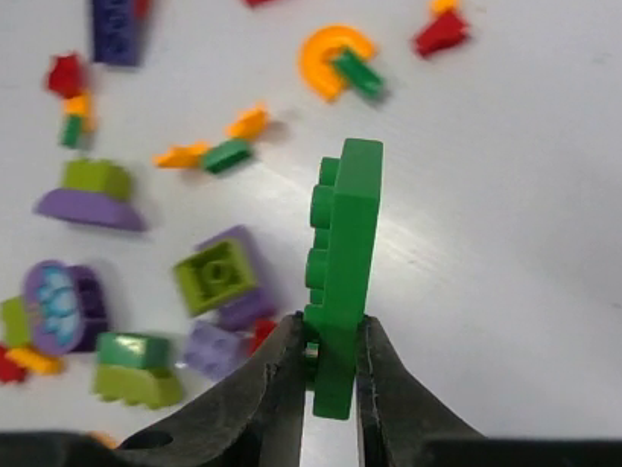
Give me the range from the camera to pixel [604, 82]. Measure in inches.
14 inches

Pixel [306, 317] — depth (inches)?
5 inches

Of pixel [488, 125] and the green flat lego near [345, 260], which sits deeper in the scene?
Pixel [488, 125]

Determine whether pixel [482, 260] or pixel [98, 64] is closer to the camera.
Pixel [482, 260]

At what distance from the camera does pixel [234, 238] appear (inches)?
15 inches

How far into the scene is pixel [399, 57], counting from the camera (inches)?
16 inches

